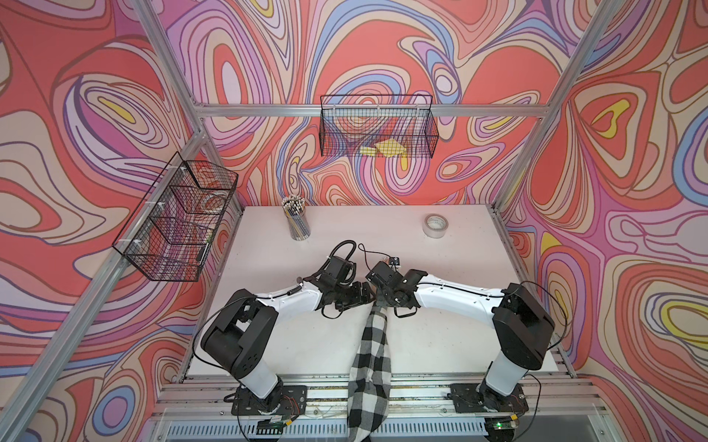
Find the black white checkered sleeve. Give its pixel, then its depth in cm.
(369, 385), 72.9 cm
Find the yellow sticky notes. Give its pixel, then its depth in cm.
(389, 147), 92.6 cm
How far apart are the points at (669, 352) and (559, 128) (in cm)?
68.4
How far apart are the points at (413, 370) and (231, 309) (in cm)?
57.7
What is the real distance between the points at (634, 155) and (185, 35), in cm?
121.2
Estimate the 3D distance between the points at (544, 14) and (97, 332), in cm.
135.7
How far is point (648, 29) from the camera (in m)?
0.621
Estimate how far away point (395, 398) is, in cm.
76.4
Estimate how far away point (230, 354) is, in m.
0.449
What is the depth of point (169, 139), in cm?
80.9
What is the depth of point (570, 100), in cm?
85.3
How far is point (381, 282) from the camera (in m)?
0.697
